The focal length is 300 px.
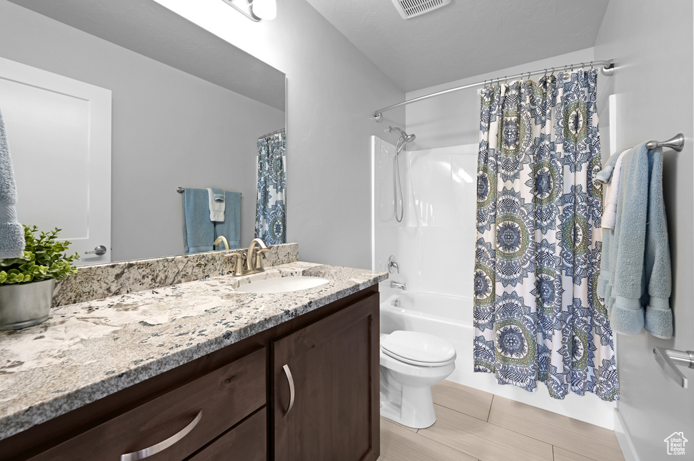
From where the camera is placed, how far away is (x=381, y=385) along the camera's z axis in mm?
2016

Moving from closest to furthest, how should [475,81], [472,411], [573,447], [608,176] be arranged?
[608,176] → [573,447] → [472,411] → [475,81]

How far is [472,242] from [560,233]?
2.93 ft

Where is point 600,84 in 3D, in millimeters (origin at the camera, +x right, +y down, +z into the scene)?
(1699, -980, 2010)

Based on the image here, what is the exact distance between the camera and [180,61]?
1.18 m

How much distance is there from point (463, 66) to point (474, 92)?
26 cm

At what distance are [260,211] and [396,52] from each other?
1689 millimetres

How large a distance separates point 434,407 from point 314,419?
1.32 metres

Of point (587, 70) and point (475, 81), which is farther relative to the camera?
point (475, 81)

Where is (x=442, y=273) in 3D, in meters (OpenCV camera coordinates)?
(0.89, 0.40, 2.80)

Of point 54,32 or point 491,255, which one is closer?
point 54,32

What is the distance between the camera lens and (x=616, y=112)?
65.7 inches

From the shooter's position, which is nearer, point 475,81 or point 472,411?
point 472,411

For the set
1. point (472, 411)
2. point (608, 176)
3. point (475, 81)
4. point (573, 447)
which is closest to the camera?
point (608, 176)

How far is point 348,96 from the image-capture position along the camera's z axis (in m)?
2.14

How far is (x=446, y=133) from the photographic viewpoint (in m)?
2.81

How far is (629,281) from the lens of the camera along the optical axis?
103 cm

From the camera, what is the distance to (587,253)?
175 centimetres

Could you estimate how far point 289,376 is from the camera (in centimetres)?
84

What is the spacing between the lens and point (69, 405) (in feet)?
1.46

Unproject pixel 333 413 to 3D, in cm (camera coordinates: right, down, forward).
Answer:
(-5, 65, 105)

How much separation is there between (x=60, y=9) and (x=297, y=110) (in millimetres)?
995

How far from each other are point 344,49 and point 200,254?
172 cm
